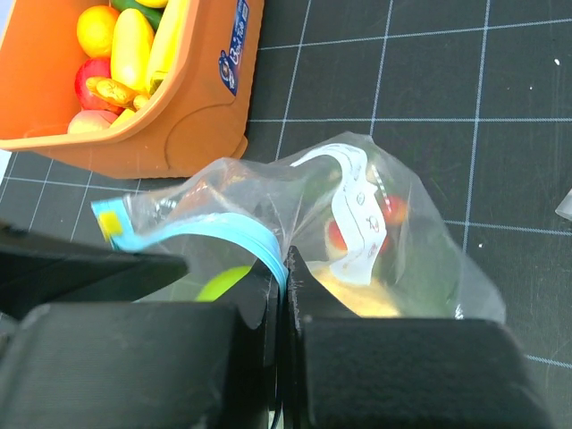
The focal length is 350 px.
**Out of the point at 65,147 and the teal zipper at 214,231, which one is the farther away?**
The point at 65,147.

